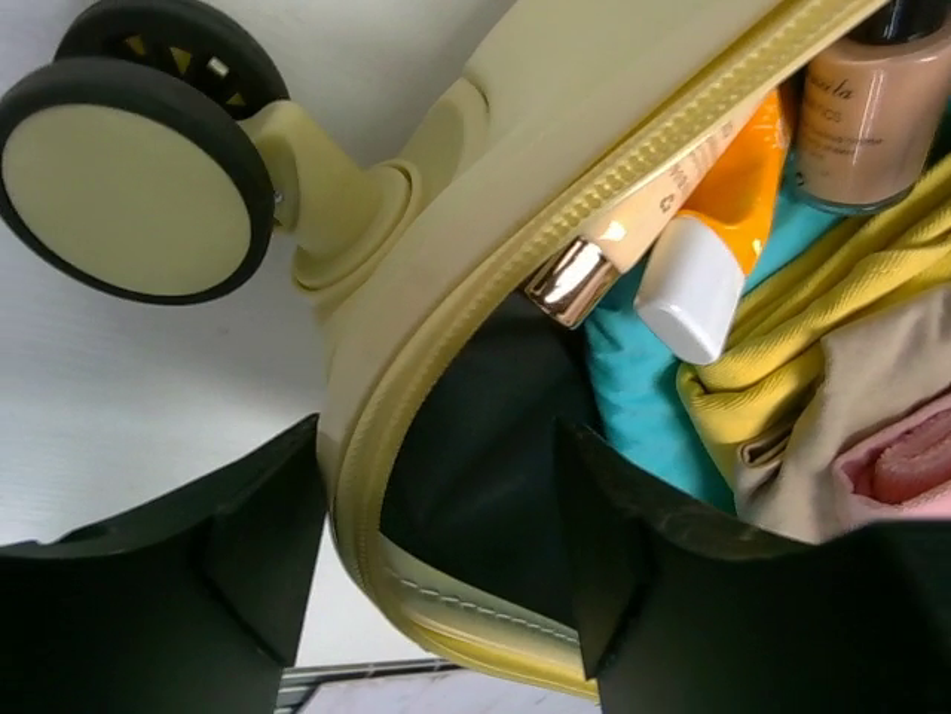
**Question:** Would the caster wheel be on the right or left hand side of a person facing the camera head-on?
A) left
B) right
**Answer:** B

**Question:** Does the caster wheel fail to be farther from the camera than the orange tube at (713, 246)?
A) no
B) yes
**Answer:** B

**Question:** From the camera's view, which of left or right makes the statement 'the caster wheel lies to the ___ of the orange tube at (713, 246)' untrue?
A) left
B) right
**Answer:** B

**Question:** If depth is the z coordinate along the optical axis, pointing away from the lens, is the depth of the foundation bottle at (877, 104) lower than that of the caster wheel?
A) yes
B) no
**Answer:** B

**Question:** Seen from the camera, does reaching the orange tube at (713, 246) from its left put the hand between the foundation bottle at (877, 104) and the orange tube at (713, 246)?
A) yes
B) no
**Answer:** B

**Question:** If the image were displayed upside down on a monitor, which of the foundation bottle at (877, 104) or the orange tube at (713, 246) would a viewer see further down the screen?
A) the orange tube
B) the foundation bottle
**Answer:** B

